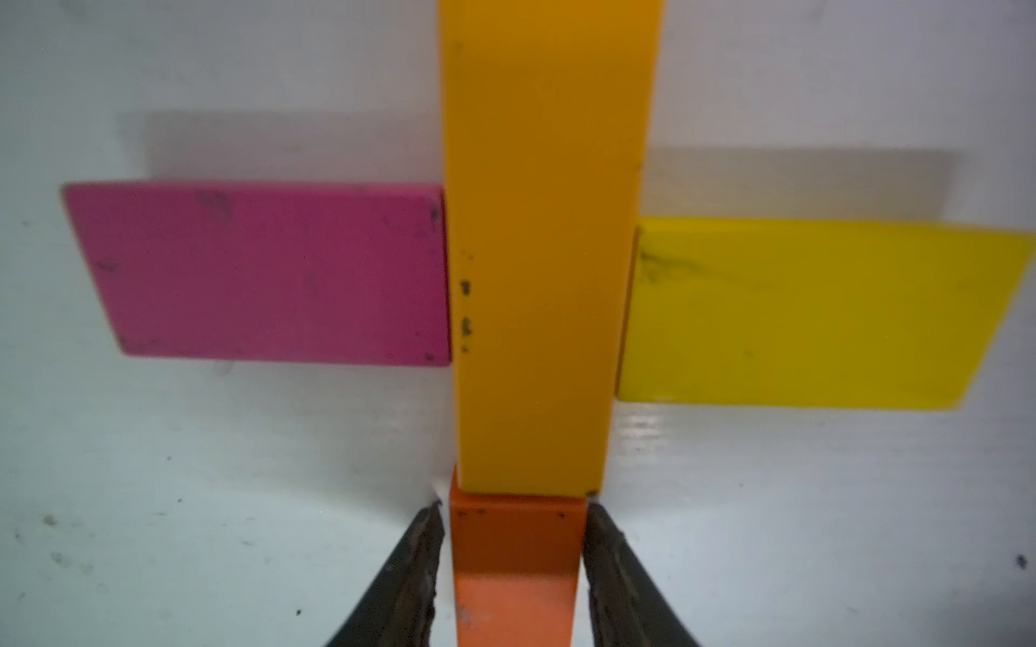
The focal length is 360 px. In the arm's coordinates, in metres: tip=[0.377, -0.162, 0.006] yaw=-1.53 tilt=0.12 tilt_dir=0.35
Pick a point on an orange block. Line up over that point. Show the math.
Orange block: pixel (516, 564)
Going straight down, the gripper lands at: (513, 524)
Error right in the picture ≈ 0.001 m
Error up in the picture ≈ 0.005 m (as if seen from straight overhead; perspective puts the point's pixel below the landing spot)
Picture right, in the arm's axes = (cos(yaw), sin(yaw)) = (cos(-1.53), sin(-1.53)) = (0.041, -0.999)
Picture up, in the arm's axes = (-sin(yaw), cos(yaw)) = (0.999, 0.041)
Move = error right · picture right + error up · picture up = 0.001 · (0.041, -0.999) + 0.005 · (0.999, 0.041) = (0.005, -0.001) m
Goal = tip + move = (0.377, -0.162) + (0.005, -0.001) = (0.382, -0.163) m
Length of the move = √(0.005² + (-0.001)²) = 0.005 m
Lined up before moving (within 0.02 m)? 0.005 < 0.02, so yes
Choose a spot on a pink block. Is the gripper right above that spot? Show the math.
Pink block: pixel (268, 273)
Going straight down, the gripper lands at: (513, 524)
Error right in the picture ≈ -0.040 m
Error up in the picture ≈ 0.066 m
Picture right, in the arm's axes = (cos(yaw), sin(yaw)) = (cos(-1.53), sin(-1.53)) = (0.041, -0.999)
Picture up, in the arm's axes = (-sin(yaw), cos(yaw)) = (0.999, 0.041)
Move = error right · picture right + error up · picture up = -0.040 · (0.041, -0.999) + 0.066 · (0.999, 0.041) = (0.064, 0.043) m
Goal = tip + move = (0.377, -0.162) + (0.064, 0.043) = (0.441, -0.119) m
Length of the move = √(0.064² + 0.043²) = 0.077 m
Lined up (within 0.02 m)? 0.077 ≥ 0.02, so no
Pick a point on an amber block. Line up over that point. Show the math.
Amber block: pixel (543, 252)
Going straight down, the gripper lands at: (513, 524)
Error right in the picture ≈ 0.005 m
Error up in the picture ≈ 0.070 m
Picture right, in the arm's axes = (cos(yaw), sin(yaw)) = (cos(-1.53), sin(-1.53)) = (0.041, -0.999)
Picture up, in the arm's axes = (-sin(yaw), cos(yaw)) = (0.999, 0.041)
Move = error right · picture right + error up · picture up = 0.005 · (0.041, -0.999) + 0.070 · (0.999, 0.041) = (0.070, -0.002) m
Goal = tip + move = (0.377, -0.162) + (0.070, -0.002) = (0.447, -0.164) m
Length of the move = √(0.070² + (-0.002)²) = 0.070 m
Lined up before moving (within 0.02 m)? 0.070 ≥ 0.02, so no
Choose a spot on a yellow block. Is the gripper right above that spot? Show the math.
Yellow block: pixel (813, 319)
Going straight down, the gripper lands at: (513, 524)
Error right in the picture ≈ 0.049 m
Error up in the picture ≈ 0.059 m
Picture right, in the arm's axes = (cos(yaw), sin(yaw)) = (cos(-1.53), sin(-1.53)) = (0.041, -0.999)
Picture up, in the arm's axes = (-sin(yaw), cos(yaw)) = (0.999, 0.041)
Move = error right · picture right + error up · picture up = 0.049 · (0.041, -0.999) + 0.059 · (0.999, 0.041) = (0.061, -0.047) m
Goal = tip + move = (0.377, -0.162) + (0.061, -0.047) = (0.438, -0.209) m
Length of the move = √(0.061² + (-0.047)²) = 0.077 m
Lined up (within 0.02 m)? 0.077 ≥ 0.02, so no
